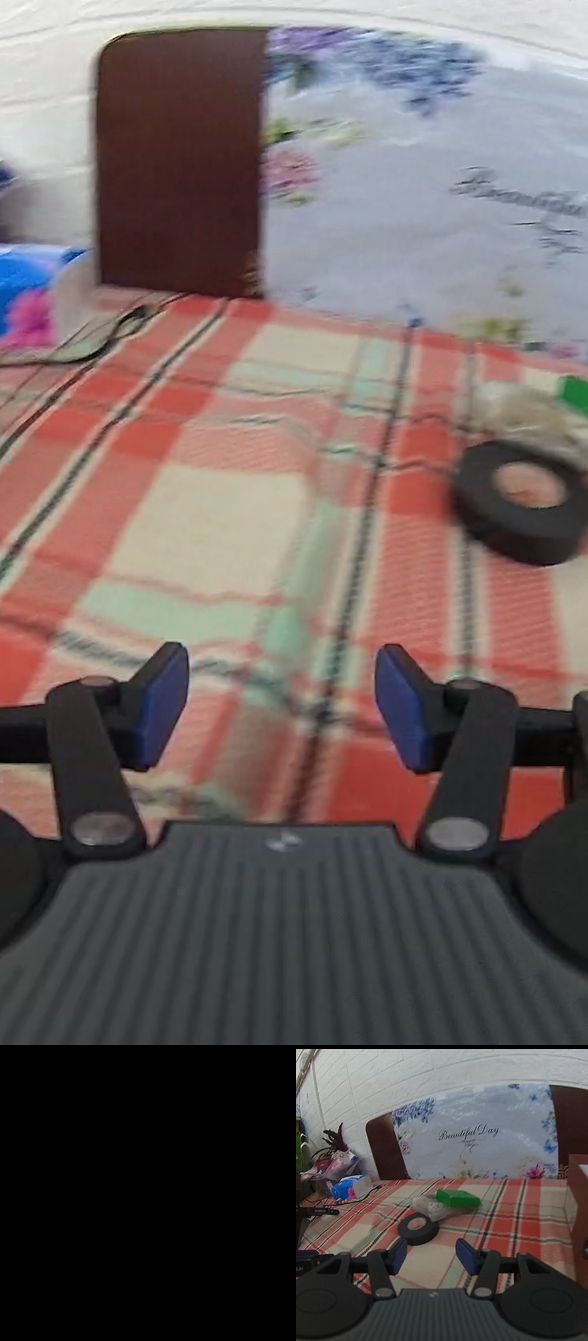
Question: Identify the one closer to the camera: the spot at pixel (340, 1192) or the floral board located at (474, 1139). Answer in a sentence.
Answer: The floral board located at (474, 1139) is closer to the camera.

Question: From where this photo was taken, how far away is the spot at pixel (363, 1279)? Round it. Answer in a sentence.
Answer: The camera is 22 centimetres from the spot at pixel (363, 1279).

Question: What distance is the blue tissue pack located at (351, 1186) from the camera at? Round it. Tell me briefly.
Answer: Roughly 49 centimetres.

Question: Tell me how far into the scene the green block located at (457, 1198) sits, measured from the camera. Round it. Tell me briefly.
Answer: Close to 28 centimetres.

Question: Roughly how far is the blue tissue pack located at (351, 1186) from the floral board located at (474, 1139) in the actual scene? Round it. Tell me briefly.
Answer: Somewhere around 41 centimetres.

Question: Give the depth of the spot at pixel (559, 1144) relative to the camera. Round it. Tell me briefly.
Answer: 33 centimetres.

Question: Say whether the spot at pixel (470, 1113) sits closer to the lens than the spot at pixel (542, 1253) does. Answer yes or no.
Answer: no

